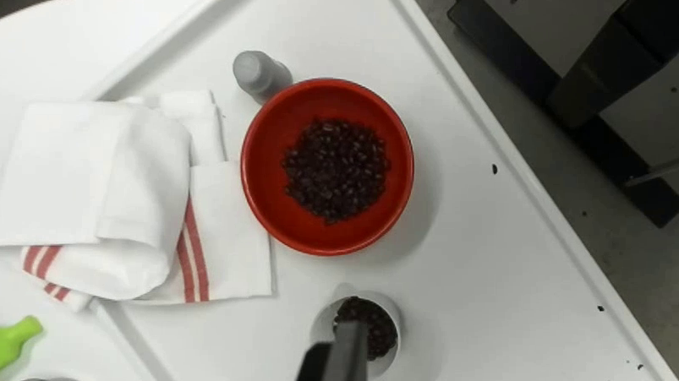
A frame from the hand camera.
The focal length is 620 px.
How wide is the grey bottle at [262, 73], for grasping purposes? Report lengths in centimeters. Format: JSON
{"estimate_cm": 5.1}
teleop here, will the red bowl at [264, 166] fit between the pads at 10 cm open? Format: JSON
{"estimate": false}
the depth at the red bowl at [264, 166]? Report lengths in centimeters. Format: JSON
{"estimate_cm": 61.4}
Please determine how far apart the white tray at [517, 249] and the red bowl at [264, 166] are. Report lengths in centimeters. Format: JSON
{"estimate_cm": 26.4}
